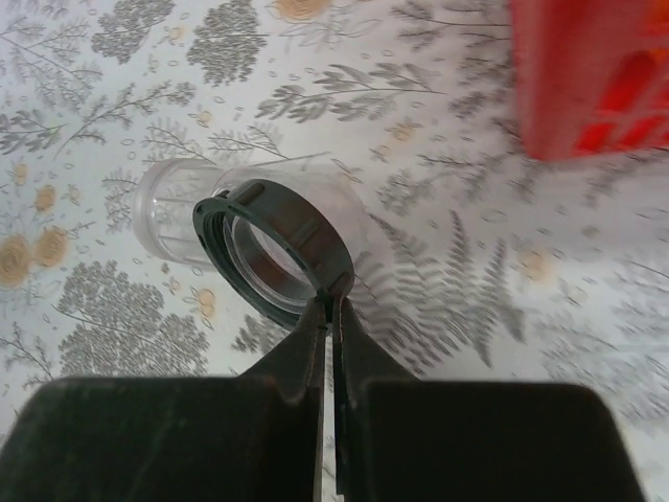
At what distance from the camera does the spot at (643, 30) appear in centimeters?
Maybe 9 centimetres.
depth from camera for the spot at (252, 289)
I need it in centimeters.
Estimated at 18 centimetres.
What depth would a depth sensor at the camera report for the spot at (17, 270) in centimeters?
The camera is 31 centimetres from the spot at (17, 270).
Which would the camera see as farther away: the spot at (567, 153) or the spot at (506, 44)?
The spot at (506, 44) is farther.
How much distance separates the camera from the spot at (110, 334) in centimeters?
Maybe 27 centimetres.
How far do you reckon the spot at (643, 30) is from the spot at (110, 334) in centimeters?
~30 centimetres
